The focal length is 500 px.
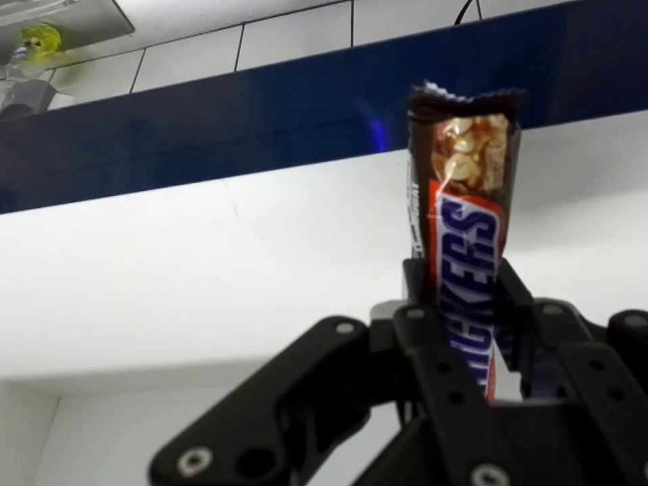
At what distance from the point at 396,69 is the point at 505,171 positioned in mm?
112

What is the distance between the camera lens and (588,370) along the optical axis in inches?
3.62

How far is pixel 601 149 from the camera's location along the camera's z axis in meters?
0.200

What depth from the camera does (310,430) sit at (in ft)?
0.346

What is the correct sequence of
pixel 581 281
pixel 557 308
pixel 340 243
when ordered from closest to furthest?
1. pixel 557 308
2. pixel 340 243
3. pixel 581 281

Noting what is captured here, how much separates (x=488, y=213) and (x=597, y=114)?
8.3 centimetres

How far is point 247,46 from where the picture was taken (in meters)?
0.864

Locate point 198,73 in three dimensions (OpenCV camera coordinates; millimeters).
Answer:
(-211, -288, 866)

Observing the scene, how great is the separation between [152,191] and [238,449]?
17.5 centimetres

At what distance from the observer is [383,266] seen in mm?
287

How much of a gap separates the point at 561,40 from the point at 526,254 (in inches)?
4.56

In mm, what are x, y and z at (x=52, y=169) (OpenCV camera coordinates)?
(-140, -38, 271)

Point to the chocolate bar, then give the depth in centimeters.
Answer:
[466, 222], 14.6 centimeters

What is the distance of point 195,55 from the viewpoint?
2.959ft

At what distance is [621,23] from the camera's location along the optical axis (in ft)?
0.678

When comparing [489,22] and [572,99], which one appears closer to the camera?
[572,99]

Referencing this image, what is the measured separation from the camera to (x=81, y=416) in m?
0.552
